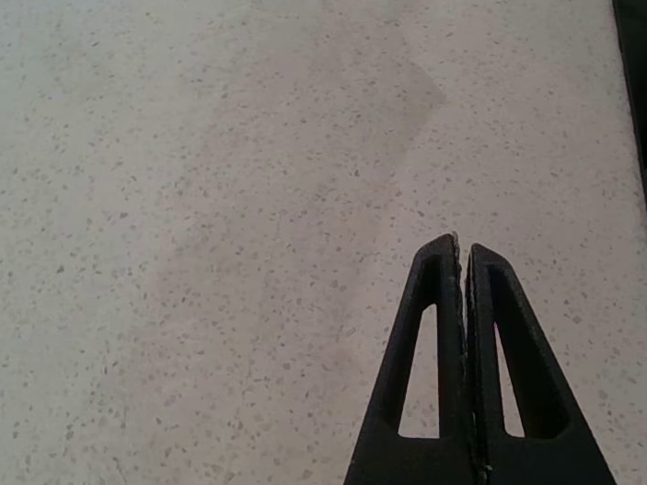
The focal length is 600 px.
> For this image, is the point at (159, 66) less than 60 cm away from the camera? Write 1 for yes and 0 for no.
1
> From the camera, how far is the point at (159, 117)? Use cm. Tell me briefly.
In camera coordinates, the point at (159, 117) has a depth of 40.4 cm.
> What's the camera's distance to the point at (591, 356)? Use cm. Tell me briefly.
The camera sees the point at (591, 356) at a depth of 28.8 cm.
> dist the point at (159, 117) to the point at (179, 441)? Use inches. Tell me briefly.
The point at (159, 117) and the point at (179, 441) sit about 8.4 in from each other.
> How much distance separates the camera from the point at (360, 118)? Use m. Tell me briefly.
The point at (360, 118) appears at a camera distance of 0.392 m.
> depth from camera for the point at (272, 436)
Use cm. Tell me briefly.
The range from the camera to the point at (272, 436) is 28.2 cm.
